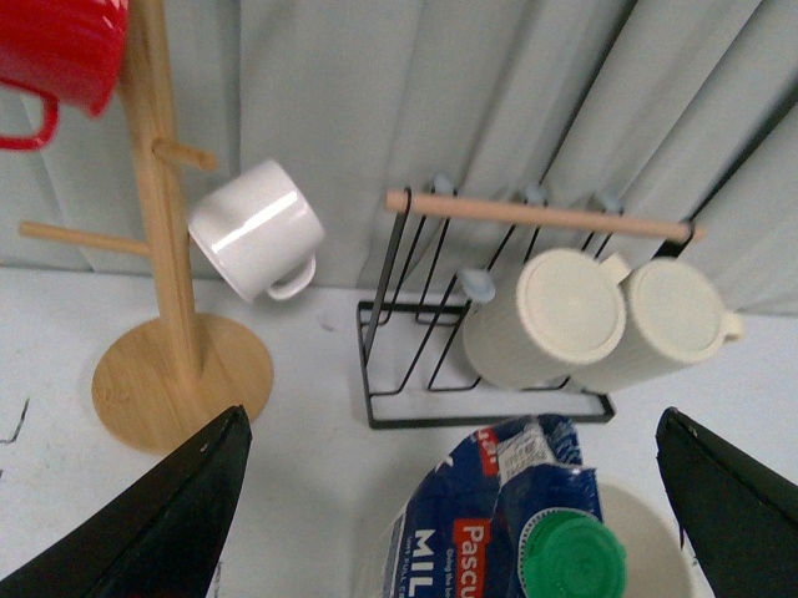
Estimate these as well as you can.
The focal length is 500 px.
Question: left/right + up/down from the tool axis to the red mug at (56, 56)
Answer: Left by 5.0 inches, then up by 2.3 inches

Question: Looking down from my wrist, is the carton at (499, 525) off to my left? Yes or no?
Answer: No

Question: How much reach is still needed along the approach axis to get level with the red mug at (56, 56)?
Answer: About 4.5 inches

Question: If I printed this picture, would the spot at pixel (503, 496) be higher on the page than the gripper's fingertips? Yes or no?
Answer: No

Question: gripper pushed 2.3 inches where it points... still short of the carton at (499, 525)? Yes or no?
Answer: No

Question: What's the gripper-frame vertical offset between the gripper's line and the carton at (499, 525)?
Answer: Down by 3.8 inches

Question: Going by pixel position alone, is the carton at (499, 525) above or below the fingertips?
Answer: Below

